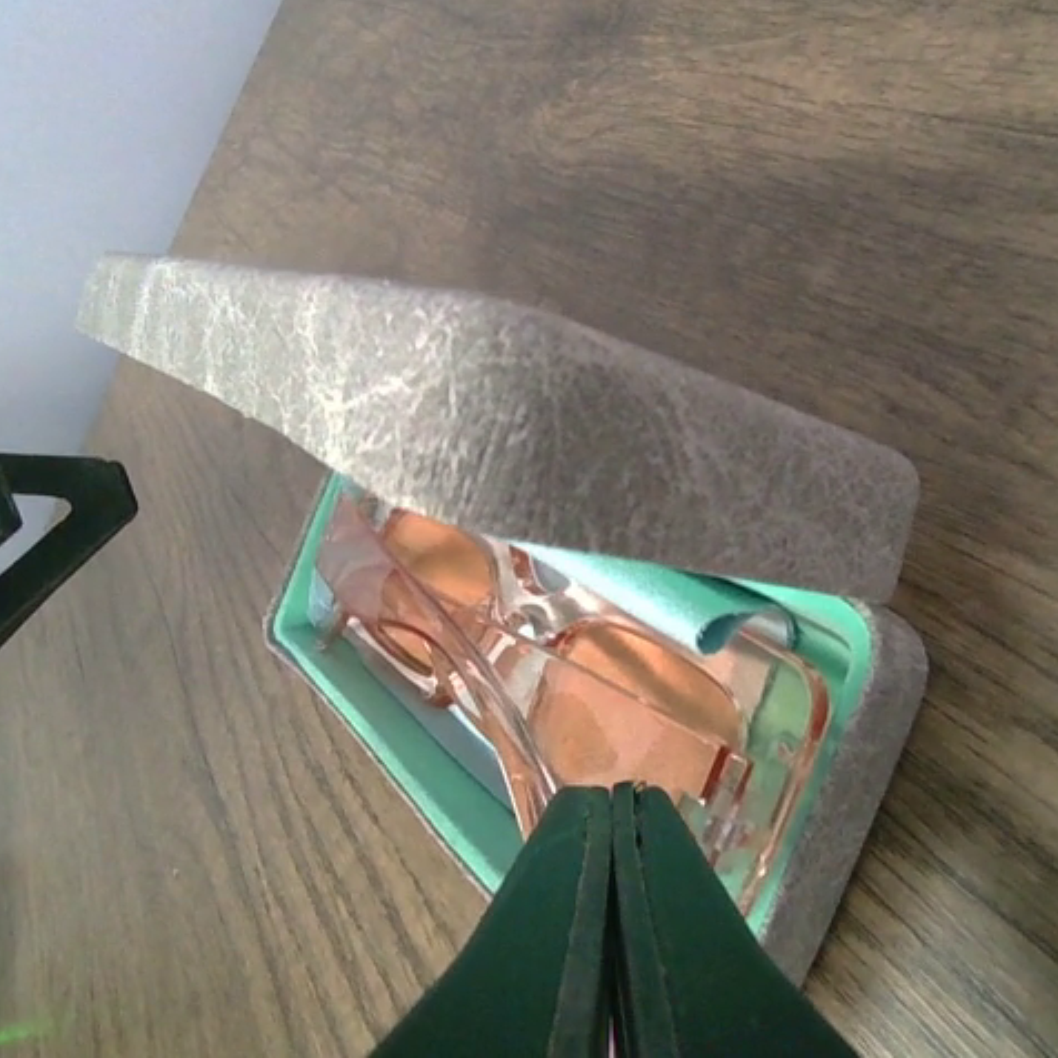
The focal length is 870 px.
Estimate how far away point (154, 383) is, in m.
0.436
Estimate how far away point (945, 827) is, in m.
0.107
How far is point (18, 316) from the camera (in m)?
0.516
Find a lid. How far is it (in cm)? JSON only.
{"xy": [490, 414], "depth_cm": 6.2}
